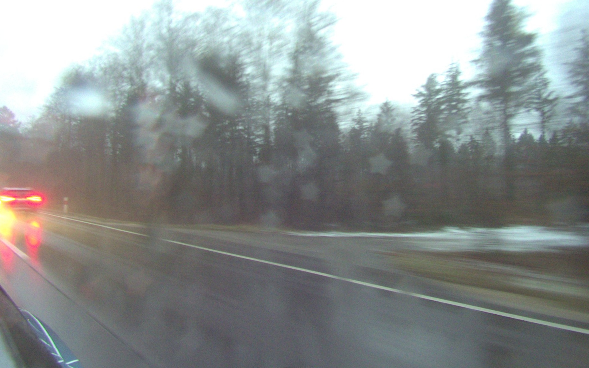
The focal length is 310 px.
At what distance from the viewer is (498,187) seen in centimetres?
873

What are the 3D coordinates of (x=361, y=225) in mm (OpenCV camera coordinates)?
(3767, 2204, 16154)

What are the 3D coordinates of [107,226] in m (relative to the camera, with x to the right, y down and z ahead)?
(-7.60, 1.78, 12.77)

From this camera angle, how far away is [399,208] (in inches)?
714

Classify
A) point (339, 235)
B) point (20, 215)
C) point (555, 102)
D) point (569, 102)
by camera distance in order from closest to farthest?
point (569, 102) → point (555, 102) → point (339, 235) → point (20, 215)

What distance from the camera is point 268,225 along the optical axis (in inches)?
592

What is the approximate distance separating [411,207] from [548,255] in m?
13.1

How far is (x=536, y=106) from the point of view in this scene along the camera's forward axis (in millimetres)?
8533

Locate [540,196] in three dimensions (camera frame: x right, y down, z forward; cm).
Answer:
(763, 39, 930)

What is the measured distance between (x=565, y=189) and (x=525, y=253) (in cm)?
346

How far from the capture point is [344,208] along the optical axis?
55.0 feet

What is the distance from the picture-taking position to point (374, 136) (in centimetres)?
1960

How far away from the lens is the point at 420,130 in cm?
1696

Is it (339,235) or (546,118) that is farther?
(339,235)

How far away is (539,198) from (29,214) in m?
22.9

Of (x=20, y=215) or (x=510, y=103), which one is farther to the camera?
(x=20, y=215)

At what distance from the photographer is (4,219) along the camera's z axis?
15.7 meters

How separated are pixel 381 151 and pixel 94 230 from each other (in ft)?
50.8

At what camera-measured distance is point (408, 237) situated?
14.8m

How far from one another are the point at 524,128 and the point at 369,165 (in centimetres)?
1013

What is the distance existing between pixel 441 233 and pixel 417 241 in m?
4.74

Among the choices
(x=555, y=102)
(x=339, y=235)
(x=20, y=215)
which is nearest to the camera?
(x=555, y=102)

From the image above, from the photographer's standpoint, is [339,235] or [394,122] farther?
[394,122]
